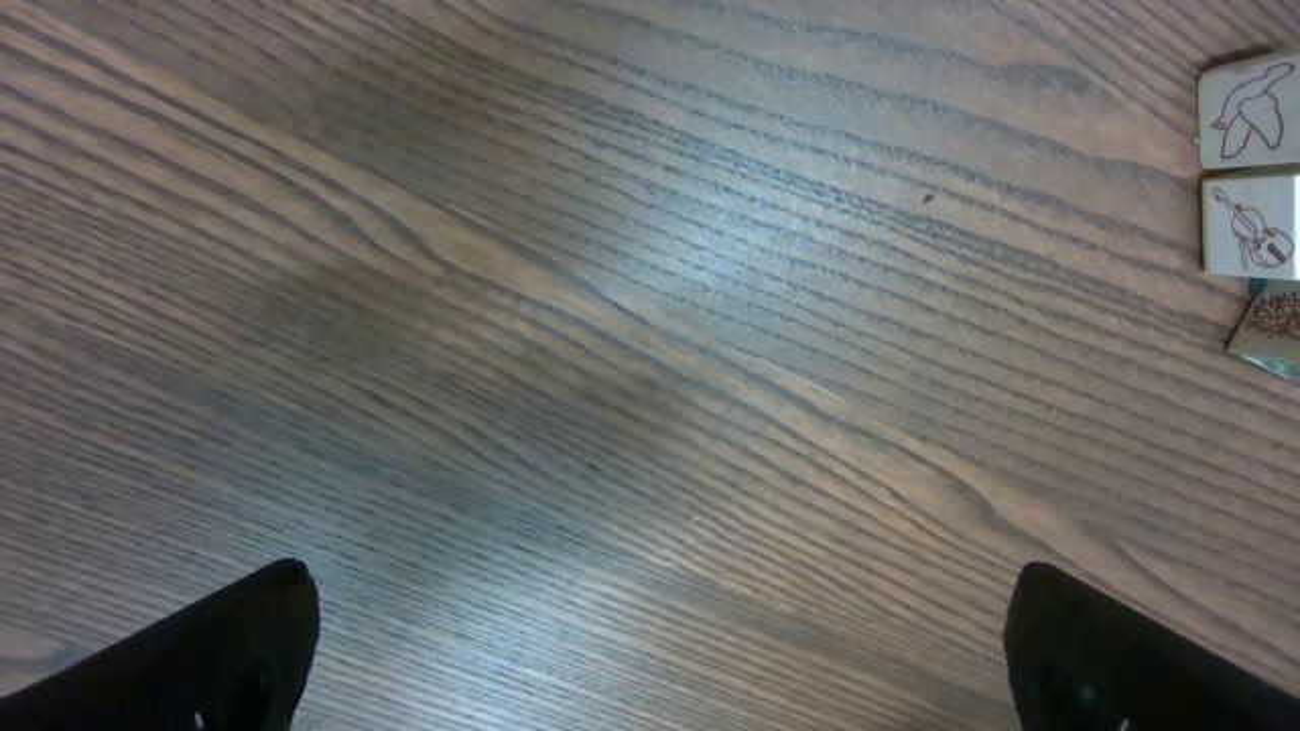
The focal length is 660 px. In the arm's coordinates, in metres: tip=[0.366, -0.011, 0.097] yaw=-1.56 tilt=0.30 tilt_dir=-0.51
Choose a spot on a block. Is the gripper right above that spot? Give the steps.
Block: at (1248, 90)
Spot straight below the gripper: (596, 411)
Error right in the picture ≈ 0.185 m
Error up in the picture ≈ 0.093 m
Picture right, in the arm's axes = (cos(yaw), sin(yaw)) = (cos(-1.56), sin(-1.56)) = (0.011, -1.000)
Picture up, in the arm's axes = (-sin(yaw), cos(yaw)) = (1.000, 0.011)
Move = error right × picture right + error up × picture up = 0.185 × (0.011, -1.000) + 0.093 × (1.000, 0.011) = (0.095, -0.184) m
New position = tip + move = (0.366, -0.011) + (0.095, -0.184) = (0.461, -0.195) m
Distance to move = √(0.095² + (-0.184)²) = 0.207 m
Lined up (within 0.02 m)? 0.207 ≥ 0.02, so no
